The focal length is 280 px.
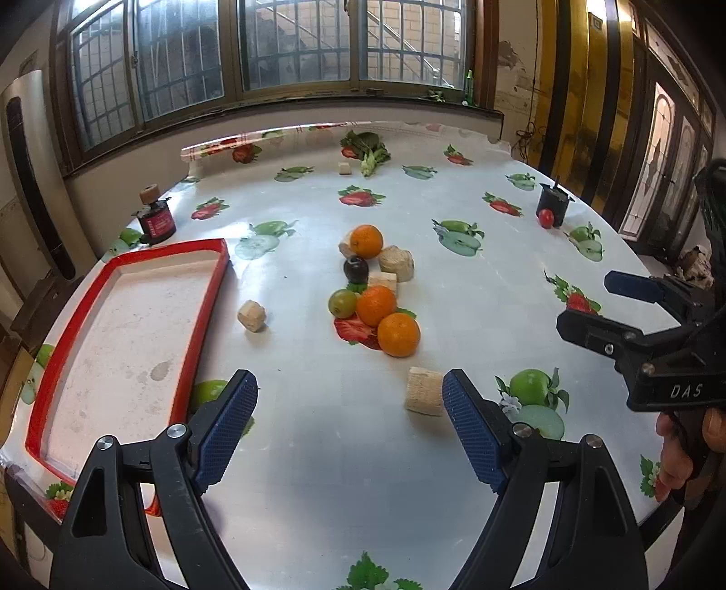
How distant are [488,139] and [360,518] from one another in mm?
850

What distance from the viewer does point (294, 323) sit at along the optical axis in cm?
25.2

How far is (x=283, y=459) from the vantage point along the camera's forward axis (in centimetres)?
16.4

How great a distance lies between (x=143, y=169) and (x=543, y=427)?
1.903m

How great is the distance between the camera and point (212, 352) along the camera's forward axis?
227 mm

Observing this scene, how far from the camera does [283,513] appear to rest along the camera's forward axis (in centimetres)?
13.7

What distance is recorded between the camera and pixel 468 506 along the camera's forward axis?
13.4 centimetres

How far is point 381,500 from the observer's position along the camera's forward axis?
14.4 centimetres

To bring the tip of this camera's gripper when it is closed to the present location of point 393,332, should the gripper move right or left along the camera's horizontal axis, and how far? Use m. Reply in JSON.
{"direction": "right", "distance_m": 0.034}

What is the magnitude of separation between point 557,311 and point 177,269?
18.40 inches

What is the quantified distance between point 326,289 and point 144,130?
1764 millimetres

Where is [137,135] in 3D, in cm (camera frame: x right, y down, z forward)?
(-126.7, -97.4, 109.5)

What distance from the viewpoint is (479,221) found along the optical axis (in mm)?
390

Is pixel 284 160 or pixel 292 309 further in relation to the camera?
pixel 284 160

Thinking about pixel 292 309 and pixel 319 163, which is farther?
pixel 319 163

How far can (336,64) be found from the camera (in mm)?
1102

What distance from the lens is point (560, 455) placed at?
5.7cm

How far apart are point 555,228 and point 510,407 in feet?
1.263

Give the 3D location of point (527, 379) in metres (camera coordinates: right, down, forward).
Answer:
(0.155, 0.071, 0.200)

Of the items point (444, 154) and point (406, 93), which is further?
point (406, 93)

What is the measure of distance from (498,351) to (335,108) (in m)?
1.324

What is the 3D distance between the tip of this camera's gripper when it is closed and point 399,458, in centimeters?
8.8

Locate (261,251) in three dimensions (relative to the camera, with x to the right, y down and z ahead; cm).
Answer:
(-10.9, -5.8, 33.6)

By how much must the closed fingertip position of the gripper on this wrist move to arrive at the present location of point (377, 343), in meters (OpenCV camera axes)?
(0.024, 0.004, 0.105)

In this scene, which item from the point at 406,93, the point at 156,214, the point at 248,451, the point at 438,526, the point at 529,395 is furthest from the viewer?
the point at 406,93

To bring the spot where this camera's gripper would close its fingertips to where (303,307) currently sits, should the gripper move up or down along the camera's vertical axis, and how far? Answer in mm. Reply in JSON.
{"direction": "up", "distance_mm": 25}

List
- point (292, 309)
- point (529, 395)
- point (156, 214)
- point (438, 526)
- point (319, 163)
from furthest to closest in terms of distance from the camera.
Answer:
1. point (319, 163)
2. point (156, 214)
3. point (292, 309)
4. point (529, 395)
5. point (438, 526)
